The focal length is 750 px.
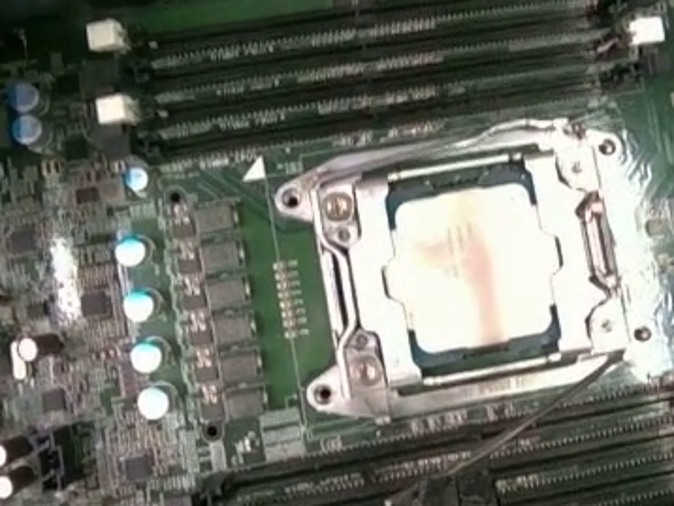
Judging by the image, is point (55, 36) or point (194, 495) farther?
point (55, 36)

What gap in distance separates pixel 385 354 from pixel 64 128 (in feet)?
0.361

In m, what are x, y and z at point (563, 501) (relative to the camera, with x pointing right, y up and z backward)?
(0.064, -0.070, -0.208)

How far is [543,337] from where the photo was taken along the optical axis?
0.209 metres

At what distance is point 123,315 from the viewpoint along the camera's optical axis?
0.216 meters

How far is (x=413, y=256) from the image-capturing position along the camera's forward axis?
20.7 centimetres

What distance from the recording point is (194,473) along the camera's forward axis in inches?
8.44

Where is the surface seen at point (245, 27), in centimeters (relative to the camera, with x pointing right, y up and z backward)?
(-2.6, 6.5, -21.4)

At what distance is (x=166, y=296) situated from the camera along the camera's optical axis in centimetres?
21.5

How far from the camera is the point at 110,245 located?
0.710ft

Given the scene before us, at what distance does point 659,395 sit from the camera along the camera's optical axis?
8.29 inches

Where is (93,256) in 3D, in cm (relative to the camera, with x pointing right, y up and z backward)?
(-6.7, -0.1, -21.6)

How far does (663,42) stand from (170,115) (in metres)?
0.148

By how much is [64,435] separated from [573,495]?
14.0cm

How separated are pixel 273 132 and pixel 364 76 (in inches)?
1.20

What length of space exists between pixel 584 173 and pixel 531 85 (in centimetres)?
3.0

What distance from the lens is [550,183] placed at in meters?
0.209

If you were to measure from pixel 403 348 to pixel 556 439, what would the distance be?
2.03 inches

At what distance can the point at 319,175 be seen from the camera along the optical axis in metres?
0.213
